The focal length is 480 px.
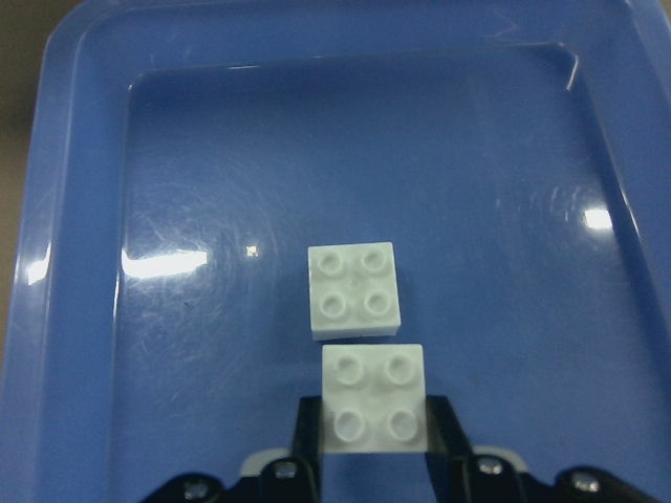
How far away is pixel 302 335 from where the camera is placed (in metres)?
0.192

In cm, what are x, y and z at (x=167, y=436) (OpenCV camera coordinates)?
(-6.4, 6.9, 17.8)

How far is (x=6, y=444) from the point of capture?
148mm

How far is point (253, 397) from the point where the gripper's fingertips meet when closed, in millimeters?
50

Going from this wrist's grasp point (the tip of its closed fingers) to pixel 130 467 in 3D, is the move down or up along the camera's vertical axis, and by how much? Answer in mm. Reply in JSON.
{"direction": "down", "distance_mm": 19}

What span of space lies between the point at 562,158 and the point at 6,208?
24.8 cm

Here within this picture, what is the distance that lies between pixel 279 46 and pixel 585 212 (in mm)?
160

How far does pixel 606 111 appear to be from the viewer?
0.224m

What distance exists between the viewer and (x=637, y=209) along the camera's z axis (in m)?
0.207

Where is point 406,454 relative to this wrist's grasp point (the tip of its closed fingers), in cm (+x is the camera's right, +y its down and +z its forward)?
(1.3, 1.5, 1.7)

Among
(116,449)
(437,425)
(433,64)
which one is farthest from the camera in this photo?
(433,64)

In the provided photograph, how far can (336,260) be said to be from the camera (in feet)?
0.592

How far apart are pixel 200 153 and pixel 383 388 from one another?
13.5cm

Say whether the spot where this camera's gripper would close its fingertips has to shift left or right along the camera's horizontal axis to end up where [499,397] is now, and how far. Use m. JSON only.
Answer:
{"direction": "right", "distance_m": 0.049}

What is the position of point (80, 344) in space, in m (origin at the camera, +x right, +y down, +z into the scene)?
(-0.095, 0.035, 0.176)

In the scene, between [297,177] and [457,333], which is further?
[297,177]

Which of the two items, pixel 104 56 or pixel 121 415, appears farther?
pixel 104 56

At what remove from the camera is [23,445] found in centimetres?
14.8

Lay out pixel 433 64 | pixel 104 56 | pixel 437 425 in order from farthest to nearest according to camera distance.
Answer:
pixel 433 64, pixel 104 56, pixel 437 425

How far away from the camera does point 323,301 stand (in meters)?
0.173

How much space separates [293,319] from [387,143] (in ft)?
0.299

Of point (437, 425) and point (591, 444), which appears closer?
point (437, 425)

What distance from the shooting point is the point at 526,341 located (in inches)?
7.53

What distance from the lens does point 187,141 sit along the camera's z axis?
0.729 ft

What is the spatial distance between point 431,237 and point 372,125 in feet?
0.200

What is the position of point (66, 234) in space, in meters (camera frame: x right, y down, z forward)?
(-0.102, -0.005, 0.178)

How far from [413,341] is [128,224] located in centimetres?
13.0
